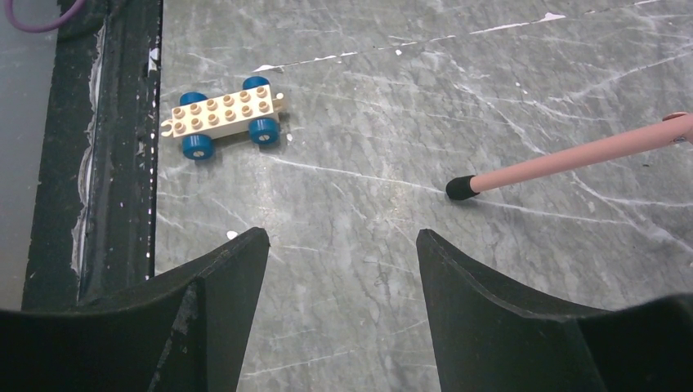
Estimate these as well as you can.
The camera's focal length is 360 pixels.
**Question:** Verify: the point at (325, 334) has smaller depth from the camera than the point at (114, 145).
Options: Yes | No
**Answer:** Yes

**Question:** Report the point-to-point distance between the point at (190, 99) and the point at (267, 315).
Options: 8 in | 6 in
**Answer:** 8 in

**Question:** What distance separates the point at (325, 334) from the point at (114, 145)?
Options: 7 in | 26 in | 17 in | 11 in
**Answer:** 11 in

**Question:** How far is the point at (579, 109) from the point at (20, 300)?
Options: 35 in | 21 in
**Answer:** 21 in

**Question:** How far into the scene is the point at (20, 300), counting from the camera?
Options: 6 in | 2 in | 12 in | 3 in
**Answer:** 12 in

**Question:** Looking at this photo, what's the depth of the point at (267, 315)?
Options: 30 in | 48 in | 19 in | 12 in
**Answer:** 12 in

